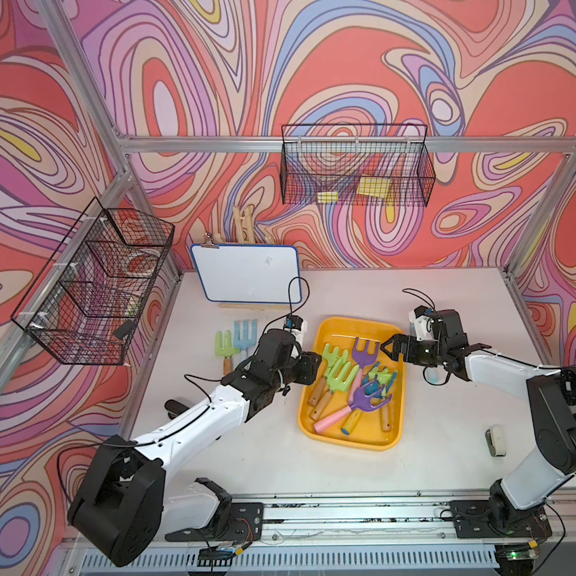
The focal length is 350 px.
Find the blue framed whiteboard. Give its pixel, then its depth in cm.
(271, 268), 98.8 cm
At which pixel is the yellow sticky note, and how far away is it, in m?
(374, 186), 0.912 m
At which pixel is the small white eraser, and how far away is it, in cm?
(496, 438), 82.7 cm
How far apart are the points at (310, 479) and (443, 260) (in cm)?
83.9
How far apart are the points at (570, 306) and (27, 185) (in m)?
1.291
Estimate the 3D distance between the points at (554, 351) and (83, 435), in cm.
128.4
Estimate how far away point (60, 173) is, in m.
0.737
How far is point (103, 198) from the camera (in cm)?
86.7
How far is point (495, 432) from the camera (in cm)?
83.5
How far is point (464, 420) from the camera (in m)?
0.892
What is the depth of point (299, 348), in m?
0.677
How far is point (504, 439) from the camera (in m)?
0.833
